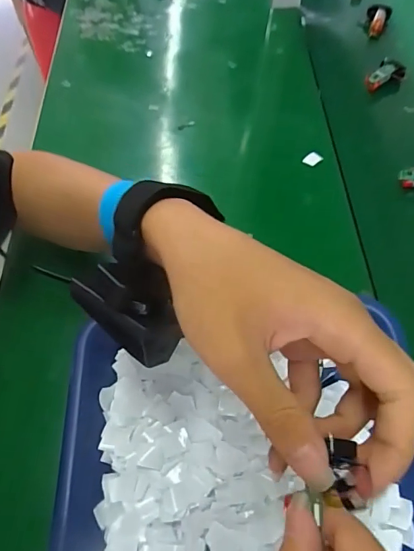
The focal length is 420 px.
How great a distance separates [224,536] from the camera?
266 millimetres

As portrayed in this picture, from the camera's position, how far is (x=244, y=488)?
11.02 inches

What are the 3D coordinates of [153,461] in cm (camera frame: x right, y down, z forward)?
(-3.6, 12.9, 28.3)

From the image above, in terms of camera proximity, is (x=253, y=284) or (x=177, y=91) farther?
(x=177, y=91)

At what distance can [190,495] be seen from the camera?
27.2cm

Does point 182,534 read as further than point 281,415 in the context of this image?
Yes

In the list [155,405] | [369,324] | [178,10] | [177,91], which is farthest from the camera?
[178,10]

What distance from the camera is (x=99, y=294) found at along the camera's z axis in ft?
0.778

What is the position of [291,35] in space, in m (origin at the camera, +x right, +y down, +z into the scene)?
(0.127, -0.352, 0.656)

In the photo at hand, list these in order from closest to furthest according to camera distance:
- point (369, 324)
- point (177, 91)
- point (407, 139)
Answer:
point (369, 324) < point (177, 91) < point (407, 139)

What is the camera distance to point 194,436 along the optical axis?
0.946ft

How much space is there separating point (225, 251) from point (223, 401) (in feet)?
0.506

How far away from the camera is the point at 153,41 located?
0.624 metres

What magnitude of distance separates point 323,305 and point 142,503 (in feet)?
0.657

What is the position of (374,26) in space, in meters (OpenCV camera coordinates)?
(0.235, -0.342, 0.610)

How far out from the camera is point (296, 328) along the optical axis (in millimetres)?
166

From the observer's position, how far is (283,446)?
0.545 ft

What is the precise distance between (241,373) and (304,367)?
5.2cm

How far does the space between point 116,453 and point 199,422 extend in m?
0.062

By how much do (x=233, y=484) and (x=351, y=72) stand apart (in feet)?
2.197

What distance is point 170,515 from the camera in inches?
10.37

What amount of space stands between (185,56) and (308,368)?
1.736 ft

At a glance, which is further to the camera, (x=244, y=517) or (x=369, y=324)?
(x=244, y=517)
